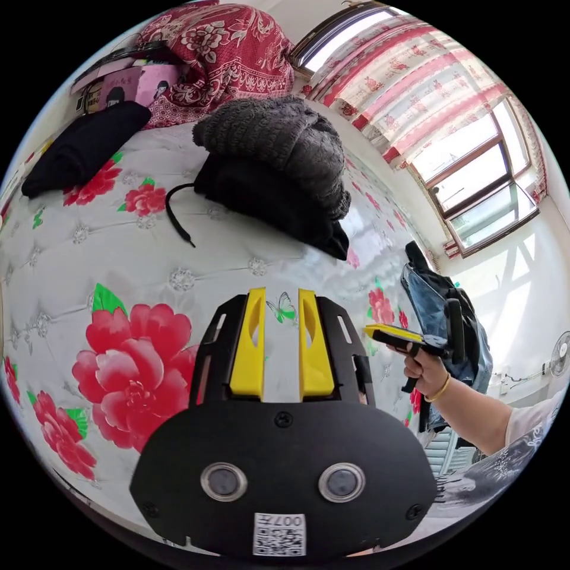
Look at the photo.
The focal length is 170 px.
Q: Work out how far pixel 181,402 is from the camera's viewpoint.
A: 14.1 cm
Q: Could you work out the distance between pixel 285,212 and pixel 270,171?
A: 6.6 cm
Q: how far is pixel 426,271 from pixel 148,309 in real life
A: 114.6 cm
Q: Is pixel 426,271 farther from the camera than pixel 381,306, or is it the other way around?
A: pixel 426,271
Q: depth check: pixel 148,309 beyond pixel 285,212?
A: no
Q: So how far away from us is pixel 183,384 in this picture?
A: 15.1 cm
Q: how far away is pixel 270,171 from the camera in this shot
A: 20.7 cm
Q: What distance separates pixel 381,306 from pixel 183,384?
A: 49.5 cm
